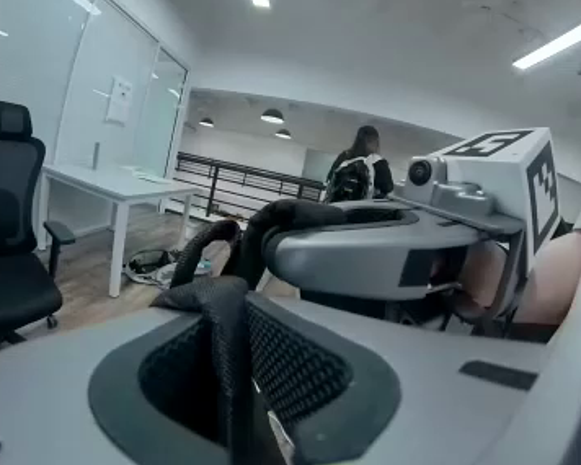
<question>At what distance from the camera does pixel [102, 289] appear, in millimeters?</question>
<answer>1402 millimeters</answer>
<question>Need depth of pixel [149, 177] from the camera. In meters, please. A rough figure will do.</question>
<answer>1.92 meters</answer>
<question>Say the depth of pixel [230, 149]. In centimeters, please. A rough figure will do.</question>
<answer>448 centimeters</answer>
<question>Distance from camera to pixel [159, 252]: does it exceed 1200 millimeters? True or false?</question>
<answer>True</answer>
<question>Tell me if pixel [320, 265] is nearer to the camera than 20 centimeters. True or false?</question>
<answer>True</answer>
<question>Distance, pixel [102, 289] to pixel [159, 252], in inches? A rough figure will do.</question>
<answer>25 inches</answer>
